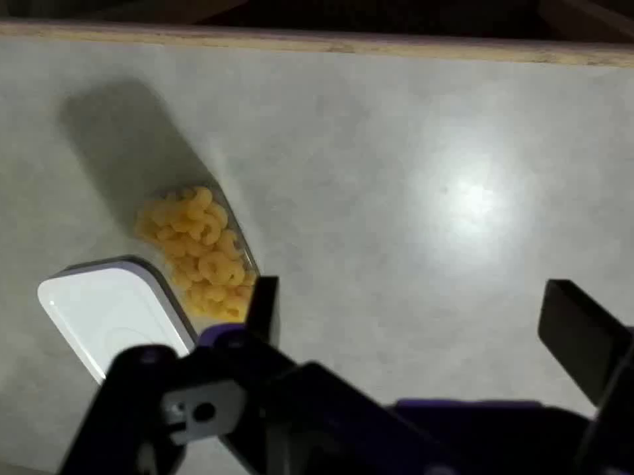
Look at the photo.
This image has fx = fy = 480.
Prompt: Let me know the depth of pixel (354, 374). Measure in centimetres.
Response: The depth of pixel (354, 374) is 59.9cm.

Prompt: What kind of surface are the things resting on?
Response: A smooth grey surface

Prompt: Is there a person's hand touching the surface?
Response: No

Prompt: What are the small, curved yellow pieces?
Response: Macaroni pasta

Prompt: Give the depth of the lid at (115, 310) relative to the camera. Measure in centimetres.
Response: From the lens, the lid at (115, 310) is about 37.4cm away.

